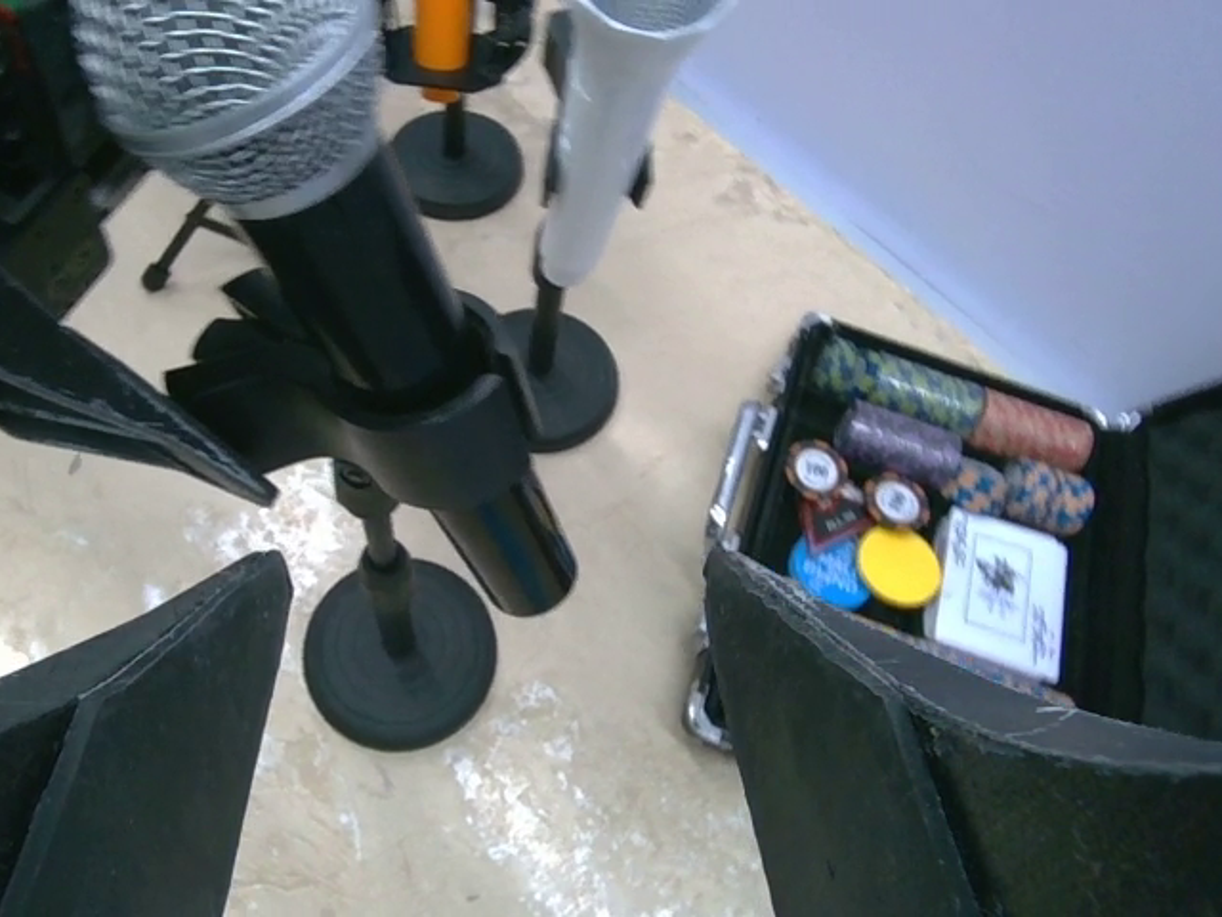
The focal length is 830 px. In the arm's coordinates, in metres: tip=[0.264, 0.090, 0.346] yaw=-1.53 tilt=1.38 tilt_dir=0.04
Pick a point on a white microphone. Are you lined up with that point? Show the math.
White microphone: pixel (617, 62)
Spot straight below the gripper: (462, 864)
Offset right in the image: about 0.036 m
Offset up in the image: about 0.181 m
Image right, in the arm's axes = (cos(yaw), sin(yaw)) = (cos(-1.53), sin(-1.53)) = (0.041, -0.999)
Image up, in the arm's axes = (-sin(yaw), cos(yaw)) = (0.999, 0.041)
Move = offset right * image right + offset up * image up = 0.036 * (0.041, -0.999) + 0.181 * (0.999, 0.041) = (0.182, -0.029) m
New position = tip + move = (0.264, 0.090) + (0.182, -0.029) = (0.446, 0.061) m
Length of the move = sqrt(0.182^2 + (-0.029)^2) = 0.184 m
Lined up (within 0.02 m)? 0.184 >= 0.02, so no
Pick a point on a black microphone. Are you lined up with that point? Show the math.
Black microphone: pixel (233, 81)
Spot straight below the gripper: (462, 864)
Offset right in the image: about -0.045 m
Offset up in the image: about 0.067 m
Image right, in the arm's axes = (cos(yaw), sin(yaw)) = (cos(-1.53), sin(-1.53)) = (0.041, -0.999)
Image up, in the arm's axes = (-sin(yaw), cos(yaw)) = (0.999, 0.041)
Move = offset right * image right + offset up * image up = -0.045 * (0.041, -0.999) + 0.067 * (0.999, 0.041) = (0.065, 0.048) m
New position = tip + move = (0.264, 0.090) + (0.065, 0.048) = (0.329, 0.138) m
Length of the move = sqrt(0.065^2 + 0.048^2) = 0.081 m
Lined up (within 0.02 m)? 0.081 >= 0.02, so no
